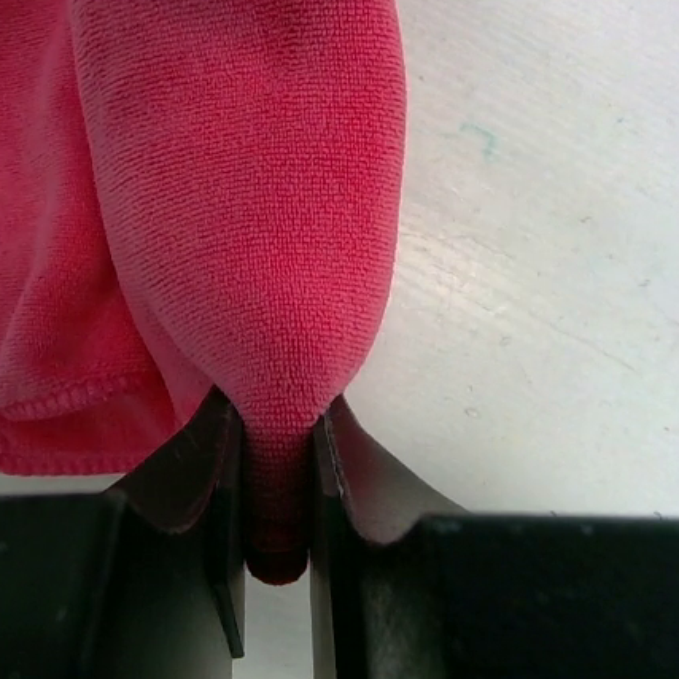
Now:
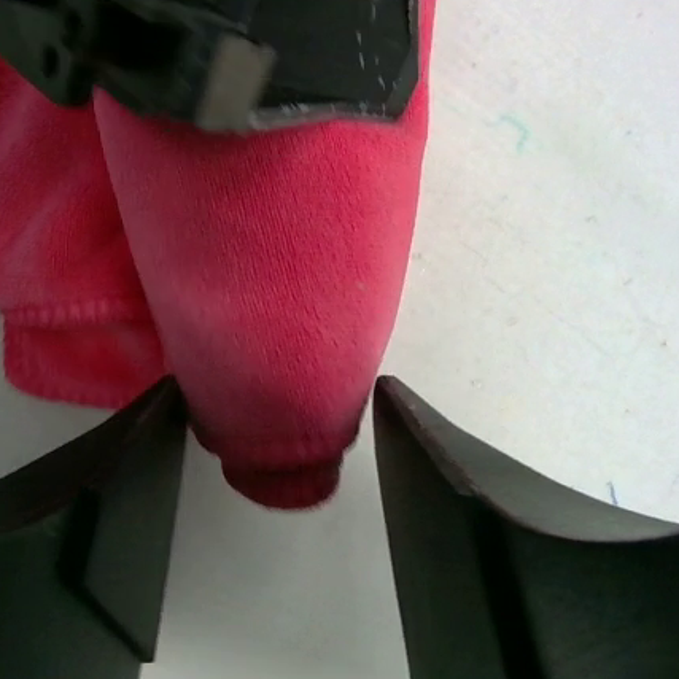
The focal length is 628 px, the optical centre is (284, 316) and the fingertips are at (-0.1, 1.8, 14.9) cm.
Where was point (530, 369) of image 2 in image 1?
[534, 391]
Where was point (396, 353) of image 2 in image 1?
[369, 389]
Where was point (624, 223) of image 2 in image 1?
[630, 219]
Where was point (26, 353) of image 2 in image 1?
out of view
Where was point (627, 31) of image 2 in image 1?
[601, 11]
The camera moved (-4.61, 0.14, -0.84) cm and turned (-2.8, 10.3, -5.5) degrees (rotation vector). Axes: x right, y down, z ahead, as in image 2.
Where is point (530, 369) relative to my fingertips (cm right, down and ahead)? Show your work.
Match in image 1: (534, 391)
Lens distortion: small
With the camera's turn undone = (534, 391) rotated by (2.8, -10.3, 5.5) degrees = (404, 374)
Parallax in x = 404 − 530 = -126 px
Pixels from centre = 404 − 284 = 120 px
Depth = (focal length × move right − pixels from centre × move ahead) ÷ parallax = (628 × (-4.61) − 120 × (-0.84)) ÷ (-126) = (-2895.08 − (-100.8)) ÷ (-126) = -2794.28 ÷ (-126) = 22.2 cm
Right of the camera = (x − centre x) × depth ÷ focal length = (530 − 284) × 22.2 ÷ 628 = 8.7 cm
Down from the camera = (y − centre y) × depth ÷ focal length = (369 − 316) × 22.2 ÷ 628 = 1.9 cm
Offset = (right, down, depth) − fingertips = (8.7, 1.9, 22.2) − (-0.1, 1.8, 14.9) = (8.8, 0.1, 7.3) cm
Would the fingertips close on that exact spot? no
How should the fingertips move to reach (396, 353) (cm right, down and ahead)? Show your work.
Match in image 1: (369, 389)
Lens distortion: small
With the camera's turn undone = (369, 389) rotated by (2.8, -10.3, 5.5) degrees = (250, 360)
Parallax in x = 250 − 396 = -146 px
Pixels from centre = 250 − 284 = -34 px
Depth = (focal length × move right − pixels from centre × move ahead) ÷ parallax = (628 × (-4.61) − (-34) × (-0.84)) ÷ (-146) = (-2895.08 − 28.56) ÷ (-146) = -2923.64 ÷ (-146) = 20.0 cm
Right of the camera = (x − centre x) × depth ÷ focal length = (396 − 284) × 20.0 ÷ 628 = 3.6 cm
Down from the camera = (y − centre y) × depth ÷ focal length = (353 − 316) × 20.0 ÷ 628 = 1.2 cm
Offset = (right, down, depth) − fingertips = (3.6, 1.2, 20.0) − (-0.1, 1.8, 14.9) = (3.7, -0.6, 5.1) cm
Would the fingertips close on that exact spot? no
